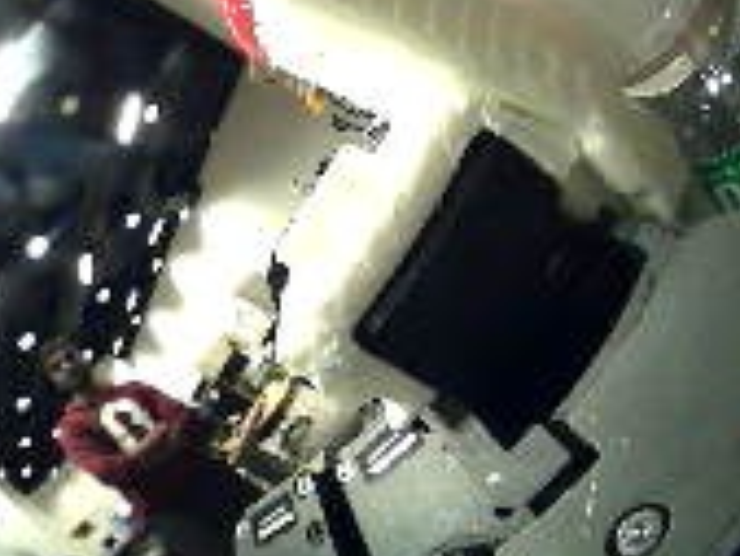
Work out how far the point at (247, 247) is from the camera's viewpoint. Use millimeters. 5414 millimeters
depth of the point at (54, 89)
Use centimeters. 186.4 centimeters
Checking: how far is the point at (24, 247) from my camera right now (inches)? 95.1 inches
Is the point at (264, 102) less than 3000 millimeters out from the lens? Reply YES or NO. NO
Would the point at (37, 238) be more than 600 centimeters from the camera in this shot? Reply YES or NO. NO
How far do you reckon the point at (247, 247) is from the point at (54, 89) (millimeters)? 3878 millimeters
